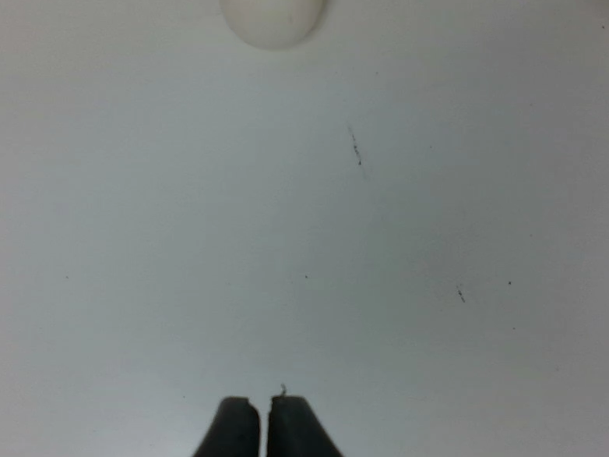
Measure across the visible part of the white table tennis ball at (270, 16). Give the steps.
True size ≈ 3.6 cm
Opposite edges: (224, 16), (318, 16)
Size in the image = 318 - 224 = 94 px
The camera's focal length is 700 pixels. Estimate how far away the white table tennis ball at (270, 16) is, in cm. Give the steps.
Distance = focal length × true size / size in the image = 700 × 3.6 / 94 = 26.8 cm
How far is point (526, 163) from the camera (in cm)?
27.9
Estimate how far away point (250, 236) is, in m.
0.283
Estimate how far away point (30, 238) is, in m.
0.289
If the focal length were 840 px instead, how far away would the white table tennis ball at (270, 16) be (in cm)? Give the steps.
Distance = focal length × true size / size in the image = 840 × 3.6 / 94 = 32.2 cm
